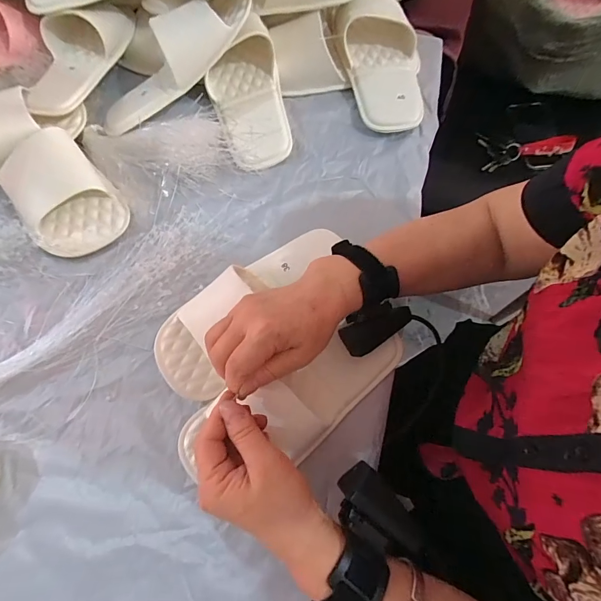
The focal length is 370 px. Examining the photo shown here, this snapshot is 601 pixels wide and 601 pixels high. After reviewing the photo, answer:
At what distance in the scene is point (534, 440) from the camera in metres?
0.255

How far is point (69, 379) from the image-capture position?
390 mm

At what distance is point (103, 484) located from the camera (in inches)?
14.12

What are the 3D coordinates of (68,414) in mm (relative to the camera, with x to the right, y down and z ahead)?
(-235, 116, 379)

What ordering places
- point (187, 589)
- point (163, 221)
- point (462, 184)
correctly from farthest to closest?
point (462, 184) → point (163, 221) → point (187, 589)

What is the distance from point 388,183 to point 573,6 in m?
0.528

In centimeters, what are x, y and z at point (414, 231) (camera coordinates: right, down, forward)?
(10.6, -6.4, 34.8)

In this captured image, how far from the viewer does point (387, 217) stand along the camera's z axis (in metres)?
0.454

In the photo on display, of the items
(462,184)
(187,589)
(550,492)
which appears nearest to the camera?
(550,492)

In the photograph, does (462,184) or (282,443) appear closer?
(282,443)

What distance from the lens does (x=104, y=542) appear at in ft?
1.113

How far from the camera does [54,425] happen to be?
377 mm

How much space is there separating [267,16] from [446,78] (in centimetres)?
31.1

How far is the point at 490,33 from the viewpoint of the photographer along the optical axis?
71.5 cm

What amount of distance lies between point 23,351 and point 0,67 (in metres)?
0.410

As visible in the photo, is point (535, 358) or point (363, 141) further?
point (363, 141)

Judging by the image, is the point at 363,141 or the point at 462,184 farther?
the point at 462,184

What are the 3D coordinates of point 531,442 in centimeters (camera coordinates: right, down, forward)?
(15.8, 9.7, 25.7)

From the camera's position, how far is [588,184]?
261mm

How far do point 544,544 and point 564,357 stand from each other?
0.393 feet

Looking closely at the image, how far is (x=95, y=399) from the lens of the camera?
1.257 feet

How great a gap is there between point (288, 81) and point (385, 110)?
146 mm
